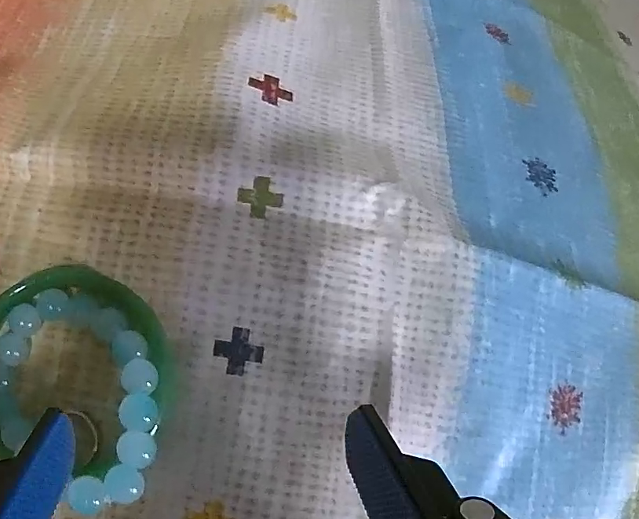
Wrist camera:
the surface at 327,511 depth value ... 14.1 cm
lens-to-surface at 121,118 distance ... 17.7 cm
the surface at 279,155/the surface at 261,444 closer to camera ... the surface at 261,444
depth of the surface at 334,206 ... 18.3 cm
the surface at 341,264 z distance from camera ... 17.4 cm
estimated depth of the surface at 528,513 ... 16.2 cm
